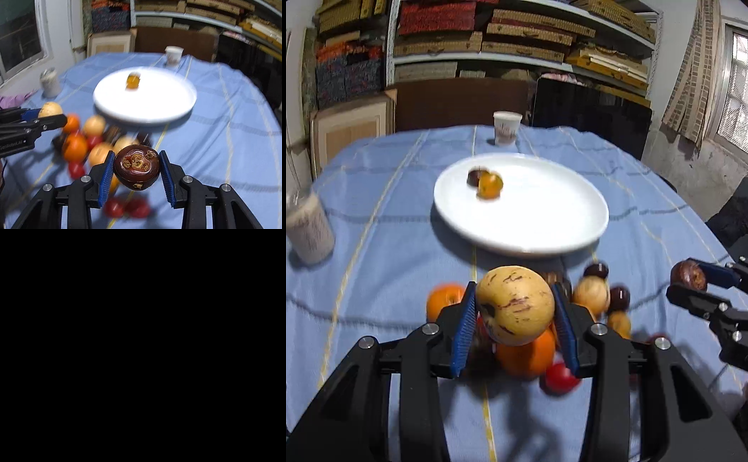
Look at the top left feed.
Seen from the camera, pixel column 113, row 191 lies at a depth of 16.2 cm.
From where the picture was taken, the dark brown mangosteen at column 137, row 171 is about 9.7 cm away.
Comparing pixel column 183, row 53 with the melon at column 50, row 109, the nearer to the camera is the melon at column 50, row 109.
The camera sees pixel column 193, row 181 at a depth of 6.9 cm.
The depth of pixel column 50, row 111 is 14.6 cm.
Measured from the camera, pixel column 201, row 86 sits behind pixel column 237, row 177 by 24.7 cm.
